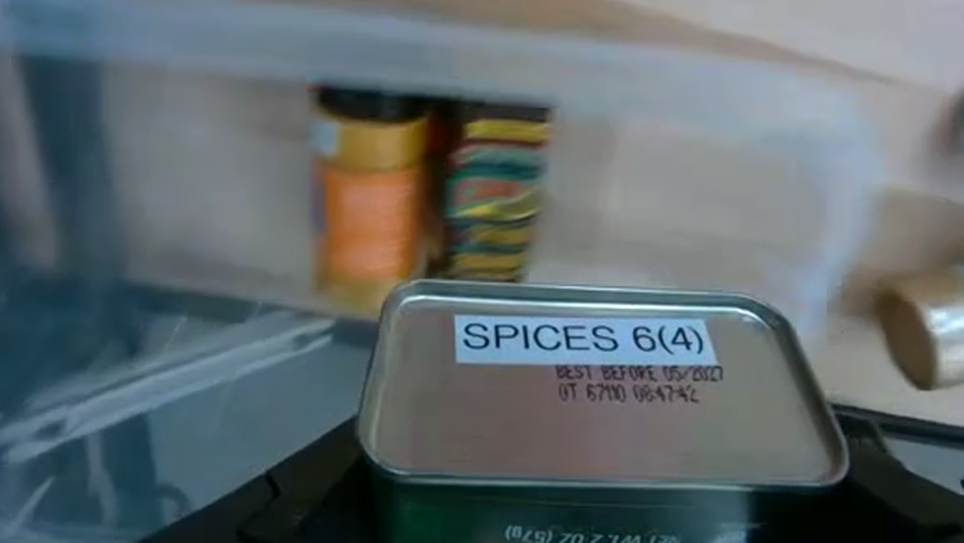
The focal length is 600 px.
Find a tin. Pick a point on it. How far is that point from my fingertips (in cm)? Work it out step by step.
Where the fingertips would meet: at (560, 419), depth: about 11.0 cm
Tin: at (600, 430), depth: about 7.3 cm
Forward = object depth - fingertip depth = 7.3 - 11.0 = -3.7 cm
Right of the fingertips: about 0.2 cm
Down from the fingertips: about -0.5 cm
Total distance = sqrt(forward^2 + right^2 + down^2) = sqrt((-3.7)^2 + 0.2^2 + (-0.5)^2) = 3.7 cm
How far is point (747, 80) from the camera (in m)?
0.264
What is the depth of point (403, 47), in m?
0.255
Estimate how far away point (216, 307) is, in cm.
33.4
